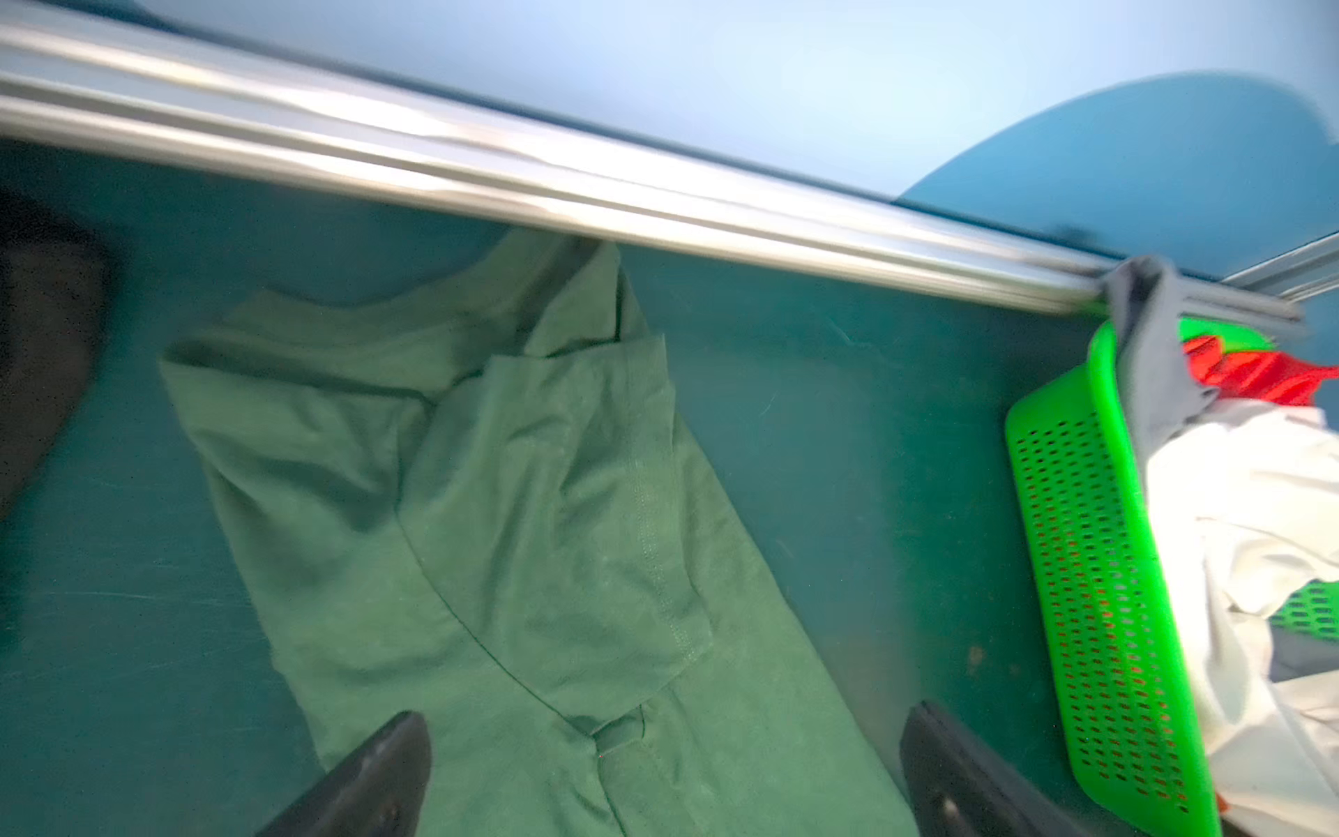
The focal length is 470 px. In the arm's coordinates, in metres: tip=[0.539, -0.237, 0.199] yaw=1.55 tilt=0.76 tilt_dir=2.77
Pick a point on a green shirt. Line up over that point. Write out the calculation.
Green shirt: at (499, 562)
Spot straight below the gripper: (555, 617)
Offset right in the picture ≈ -0.031 m
Offset up in the picture ≈ 0.027 m
Picture right, in the arm's axes = (cos(yaw), sin(yaw)) = (cos(1.55), sin(1.55)) = (0.021, 1.000)
Picture up, in the arm's axes = (-sin(yaw), cos(yaw)) = (-1.000, 0.021)
Move = offset right × picture right + offset up × picture up = -0.031 × (0.021, 1.000) + 0.027 × (-1.000, 0.021) = (-0.028, -0.030) m
Target = tip + move = (0.539, -0.237) + (-0.028, -0.030) = (0.511, -0.267) m
Length of the move = √((-0.028)² + (-0.030)²) = 0.041 m
Already lined up (within 0.02 m)? 0.041 ≥ 0.02, so no
